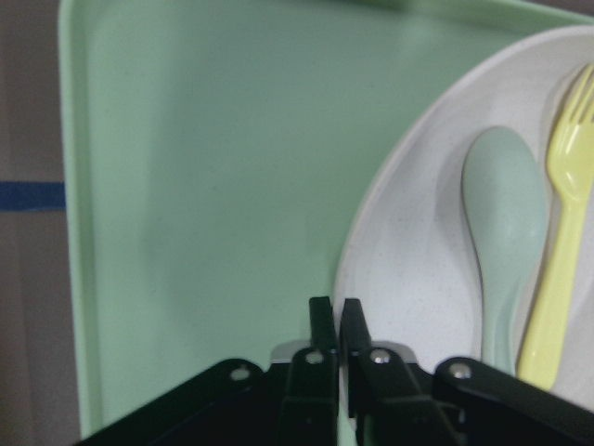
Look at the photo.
I'd like the distance from the camera to the point at (425, 268). Report lengths in inches. Just the number.
=> 7.9
What's the camera depth reading for the point at (300, 35) in inches? Just the number.
=> 6.5
Of the point at (22, 316) and the point at (402, 119), which lies nearer to the camera?
=> point at (22, 316)
In the actual world, the point at (300, 35) is how far from the point at (437, 226) in inches? Just the number.
=> 4.0
Does the gap between the lens and the point at (328, 99) exceed 3 in? True or false?
=> True
how far is it the point at (22, 316) to the point at (237, 48)
Report lengths in inches. Just the number.
=> 4.7
dist the point at (328, 99) to the point at (425, 268) in inches? Just the number.
=> 3.5
